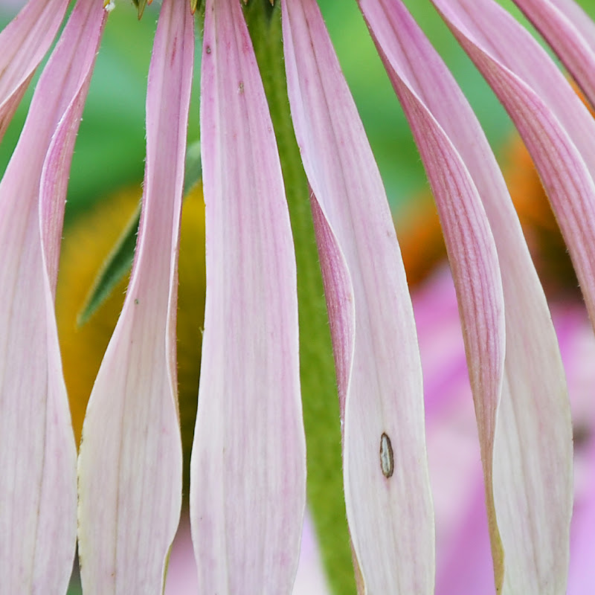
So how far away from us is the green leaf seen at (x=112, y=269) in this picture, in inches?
Approx. 4 inches
